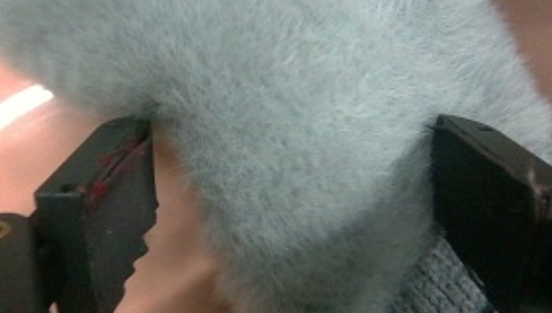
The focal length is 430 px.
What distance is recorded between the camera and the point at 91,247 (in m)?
0.065

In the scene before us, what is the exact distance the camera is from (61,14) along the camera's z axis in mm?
82

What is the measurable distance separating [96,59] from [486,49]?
0.086 meters

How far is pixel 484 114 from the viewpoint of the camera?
0.321ft

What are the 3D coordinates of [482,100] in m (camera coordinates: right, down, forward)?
(0.047, -0.013, 0.098)

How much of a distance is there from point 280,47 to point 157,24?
0.085 ft

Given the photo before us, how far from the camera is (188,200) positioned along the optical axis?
0.118 metres

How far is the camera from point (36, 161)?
12.7 centimetres

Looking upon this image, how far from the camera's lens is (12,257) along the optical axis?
0.057 m

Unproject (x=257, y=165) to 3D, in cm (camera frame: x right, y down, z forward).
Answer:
(-0.4, 0.2, 8.8)

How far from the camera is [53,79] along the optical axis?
8.5cm

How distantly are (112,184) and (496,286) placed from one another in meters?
0.070

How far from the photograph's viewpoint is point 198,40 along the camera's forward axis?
85 millimetres

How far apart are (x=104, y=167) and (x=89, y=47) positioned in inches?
1.11

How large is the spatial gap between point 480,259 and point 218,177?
0.173 ft

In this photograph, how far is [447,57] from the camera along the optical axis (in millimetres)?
98

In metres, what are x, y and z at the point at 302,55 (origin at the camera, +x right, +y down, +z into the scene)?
(0.005, -0.021, 0.089)
